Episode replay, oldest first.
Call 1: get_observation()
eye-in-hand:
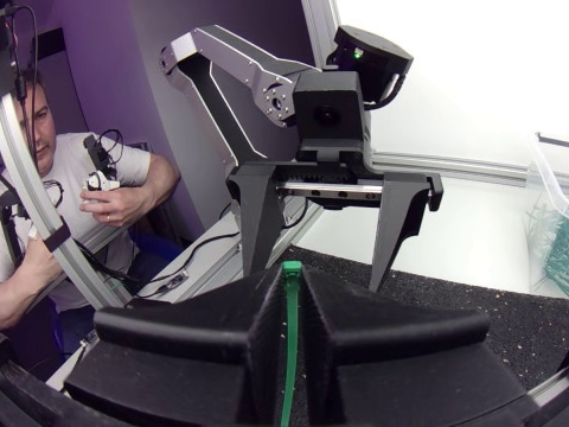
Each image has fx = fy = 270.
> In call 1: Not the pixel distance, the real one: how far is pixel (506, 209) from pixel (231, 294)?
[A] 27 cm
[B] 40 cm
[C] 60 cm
[C]
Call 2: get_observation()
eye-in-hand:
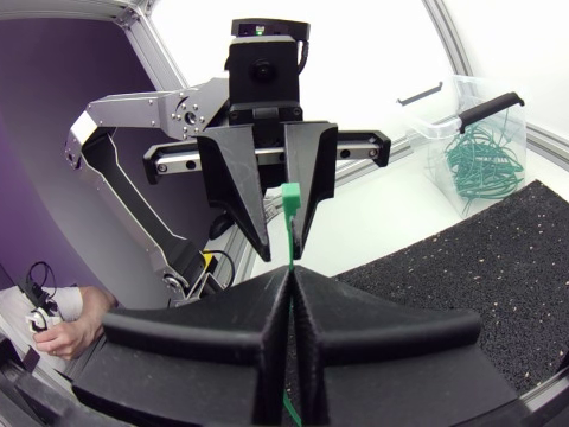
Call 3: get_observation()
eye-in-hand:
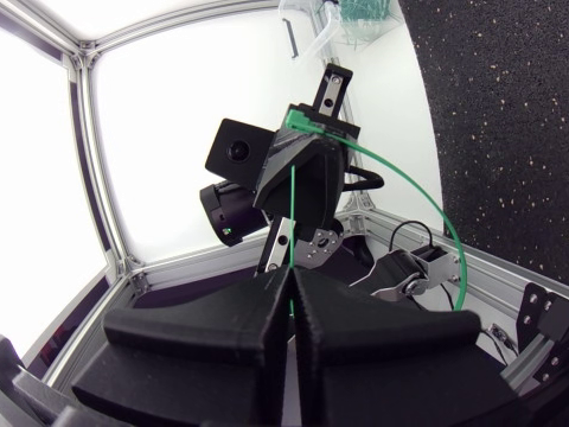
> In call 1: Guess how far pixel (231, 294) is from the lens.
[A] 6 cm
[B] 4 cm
[A]
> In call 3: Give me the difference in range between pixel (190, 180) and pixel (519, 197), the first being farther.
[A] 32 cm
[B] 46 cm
[B]
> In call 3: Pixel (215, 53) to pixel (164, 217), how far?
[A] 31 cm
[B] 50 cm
[B]
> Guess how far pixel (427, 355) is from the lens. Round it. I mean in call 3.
4 cm
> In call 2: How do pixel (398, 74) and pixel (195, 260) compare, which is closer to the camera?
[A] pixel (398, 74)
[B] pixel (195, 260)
[B]
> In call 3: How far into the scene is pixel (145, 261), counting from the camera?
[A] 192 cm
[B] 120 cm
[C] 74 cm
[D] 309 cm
[C]
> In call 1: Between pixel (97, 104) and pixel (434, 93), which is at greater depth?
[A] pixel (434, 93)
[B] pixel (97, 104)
[B]
